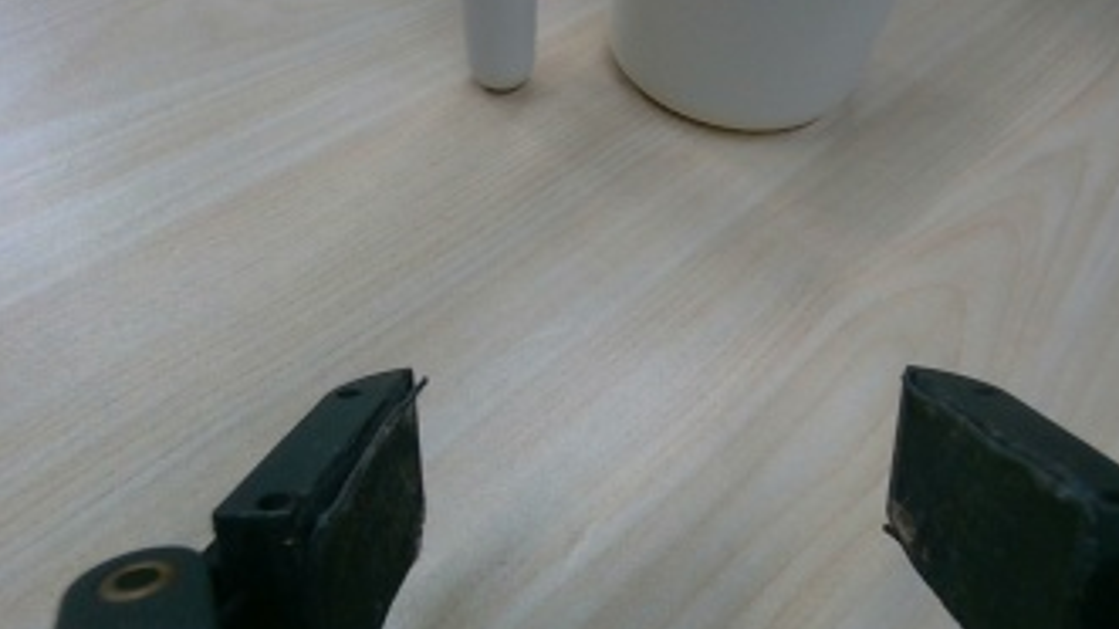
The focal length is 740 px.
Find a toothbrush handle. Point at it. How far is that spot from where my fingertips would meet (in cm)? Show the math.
Where the fingertips would meet: at (664, 410), depth ≈ 11.4 cm
Toothbrush handle: at (498, 18), depth ≈ 17.1 cm
Forward = object depth - fingertip depth = 17.1 - 11.4 = 5.7 cm
Right of the fingertips ≈ -3.4 cm
Down from the fingertips ≈ -8.8 cm
Total distance = sqrt(forward^2 + right^2 + down^2) = sqrt(5.7^2 + (-3.4)^2 + (-8.8)^2) = 11.0 cm
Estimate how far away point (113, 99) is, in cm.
17.7
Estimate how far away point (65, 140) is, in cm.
16.8
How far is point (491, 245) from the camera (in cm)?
16.4
